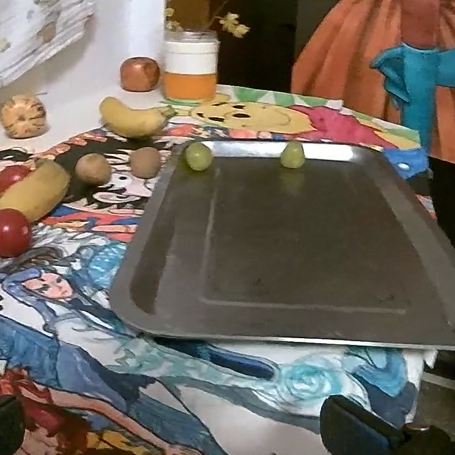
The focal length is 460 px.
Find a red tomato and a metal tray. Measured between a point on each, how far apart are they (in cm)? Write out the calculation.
Red tomato: pixel (5, 230), depth ≈ 26.2 cm
Metal tray: pixel (250, 249), depth ≈ 28.6 cm
Difference across the image ≈ 15.0 cm
Depth difference = 28.6 - 26.2 = 2.4 cm
Straight-line distance = √(difference across the image² + depth difference²) = √(15.0² + 2.4²) = 15.2 cm
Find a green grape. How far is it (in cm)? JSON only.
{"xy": [199, 155], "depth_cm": 39.2}
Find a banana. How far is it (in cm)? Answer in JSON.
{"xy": [128, 122], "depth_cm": 46.6}
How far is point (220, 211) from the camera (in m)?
0.330
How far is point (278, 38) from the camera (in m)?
0.807
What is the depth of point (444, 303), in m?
0.230
